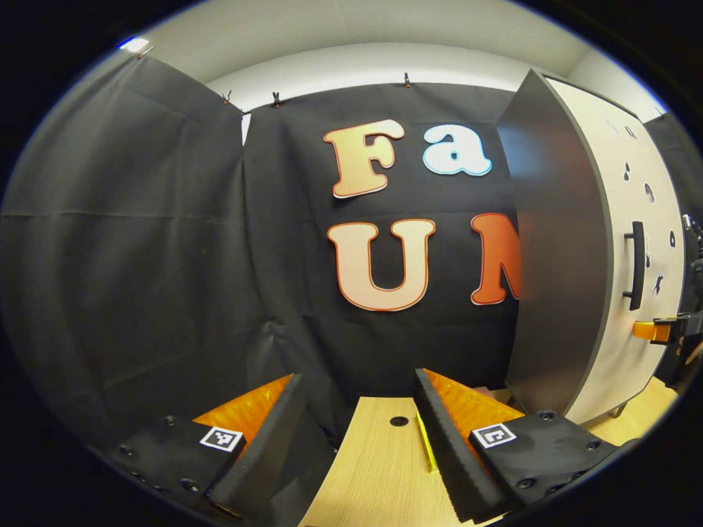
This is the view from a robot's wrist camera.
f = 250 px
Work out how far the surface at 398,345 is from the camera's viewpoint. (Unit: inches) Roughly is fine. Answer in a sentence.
In this image, the depth of the surface at 398,345 is roughly 30 in.
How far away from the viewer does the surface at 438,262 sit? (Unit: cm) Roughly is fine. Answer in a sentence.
The z-distance from the camera to the surface at 438,262 is 70 cm.
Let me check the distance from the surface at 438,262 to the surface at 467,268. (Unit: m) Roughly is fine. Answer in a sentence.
Going straight from the surface at 438,262 to the surface at 467,268 covers 0.09 m.
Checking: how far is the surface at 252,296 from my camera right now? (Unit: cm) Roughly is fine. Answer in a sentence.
From where the picture was taken, the surface at 252,296 is about 81 cm away.
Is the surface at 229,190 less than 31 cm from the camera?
No.
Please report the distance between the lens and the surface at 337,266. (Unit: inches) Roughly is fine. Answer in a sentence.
Measured from the camera, the surface at 337,266 is 32 in away.
